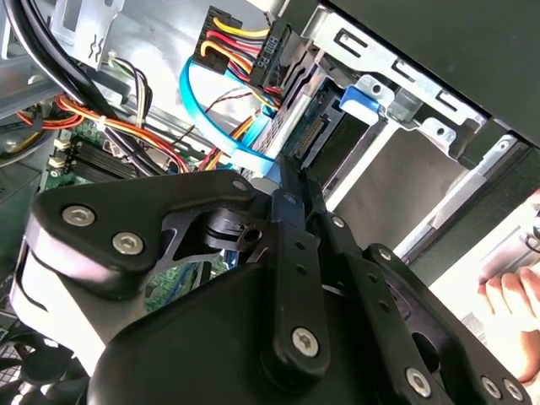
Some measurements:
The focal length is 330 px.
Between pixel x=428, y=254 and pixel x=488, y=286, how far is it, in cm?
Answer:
Approximately 31.0 centimeters.
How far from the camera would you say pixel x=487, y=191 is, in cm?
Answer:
Approximately 14.5 centimeters.
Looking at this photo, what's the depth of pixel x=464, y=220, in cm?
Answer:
Approximately 15.2 centimeters.
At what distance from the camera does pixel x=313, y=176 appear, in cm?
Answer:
Approximately 15.4 centimeters.
